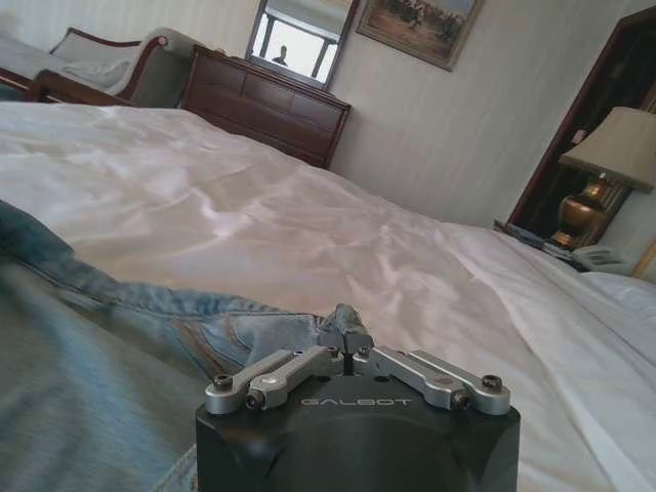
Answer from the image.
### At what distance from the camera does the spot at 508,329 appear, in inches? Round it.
25 in from the camera.

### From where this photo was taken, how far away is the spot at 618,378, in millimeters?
I'd estimate 513 mm.

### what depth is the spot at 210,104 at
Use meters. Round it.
Depth: 2.84 m.

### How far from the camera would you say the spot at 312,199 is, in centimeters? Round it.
Roughly 100 cm.

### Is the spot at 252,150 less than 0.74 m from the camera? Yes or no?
no

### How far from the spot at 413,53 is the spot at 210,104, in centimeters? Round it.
approx 157 cm

